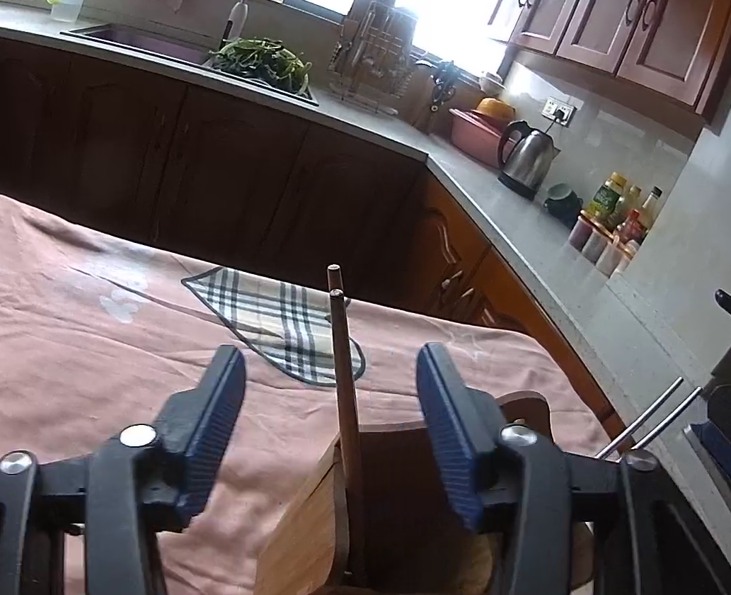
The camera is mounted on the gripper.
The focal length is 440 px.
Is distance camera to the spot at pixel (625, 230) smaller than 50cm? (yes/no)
No.
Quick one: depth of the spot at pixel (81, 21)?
The depth is 103.6cm.
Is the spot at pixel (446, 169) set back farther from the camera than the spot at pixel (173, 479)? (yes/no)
Yes.
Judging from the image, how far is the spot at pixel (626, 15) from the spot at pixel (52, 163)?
It's about 170.3cm.
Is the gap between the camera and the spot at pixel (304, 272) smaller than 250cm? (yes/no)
Yes.
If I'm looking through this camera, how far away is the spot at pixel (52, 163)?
Close to 100.0cm.
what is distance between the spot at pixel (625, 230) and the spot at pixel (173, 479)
122.5cm or so.
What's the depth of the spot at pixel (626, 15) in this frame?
I'd say 84.8cm.
